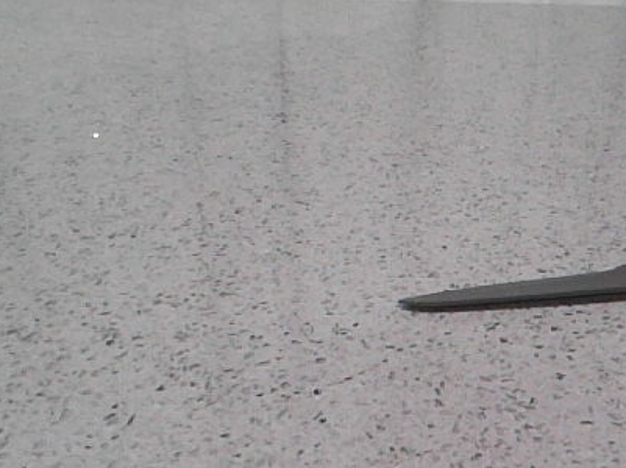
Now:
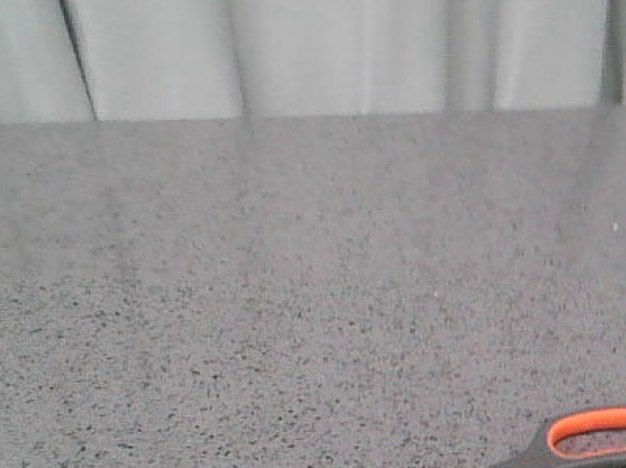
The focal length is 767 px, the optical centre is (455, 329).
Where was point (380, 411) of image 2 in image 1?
[573, 203]
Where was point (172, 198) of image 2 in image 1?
[353, 46]
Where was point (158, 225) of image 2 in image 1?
[338, 62]
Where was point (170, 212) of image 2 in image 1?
[351, 55]
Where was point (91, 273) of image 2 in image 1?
[272, 88]
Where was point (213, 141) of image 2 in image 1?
[393, 13]
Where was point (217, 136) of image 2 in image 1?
[398, 10]
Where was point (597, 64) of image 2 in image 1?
out of view
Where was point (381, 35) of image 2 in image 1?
out of view
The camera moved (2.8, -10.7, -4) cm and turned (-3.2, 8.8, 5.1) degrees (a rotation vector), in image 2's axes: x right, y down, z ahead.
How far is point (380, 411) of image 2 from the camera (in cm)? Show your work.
Same point in image 1: (573, 203)
Lens distortion: small
Without the rotation = (573, 203) rotated by (3.2, -8.8, -5.1) degrees = (442, 155)
Parallax in y = 155 - 411 = -256 px
Pixels from centre = 155 - 329 = -174 px
Depth = (focal length * move down - pixels from centre * move ahead) / parallax = (767 * (-10.7) - (-174) * (-4)) / (-256) = (-8206.9 - 696) / (-256) = -8902.9 / (-256) = 34.8 cm
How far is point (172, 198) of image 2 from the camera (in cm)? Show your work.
Same point in image 1: (353, 46)
Lens distortion: small
Without the rotation = (353, 46) rotated by (3.2, -8.8, -5.1) degrees = (197, 1)
Parallax in y = 1 - 198 = -197 px
Pixels from centre = 1 - 329 = -328 px
Depth = (focal length * move down - pixels from centre * move ahead) / parallax = (767 * (-10.7) - (-328) * (-4)) / (-197) = (-8206.9 - 1312) / (-197) = -9518.9 / (-197) = 48.3 cm
